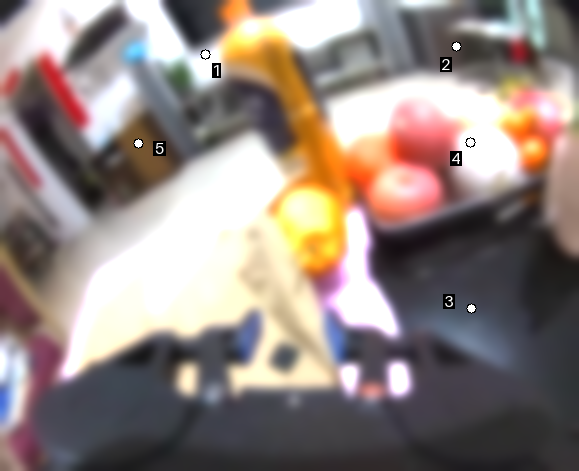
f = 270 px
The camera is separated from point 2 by 1.2 meters.
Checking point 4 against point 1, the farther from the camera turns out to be point 1.
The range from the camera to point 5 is 1.8 meters.
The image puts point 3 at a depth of 0.2 meters.
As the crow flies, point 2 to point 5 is 2.5 meters.
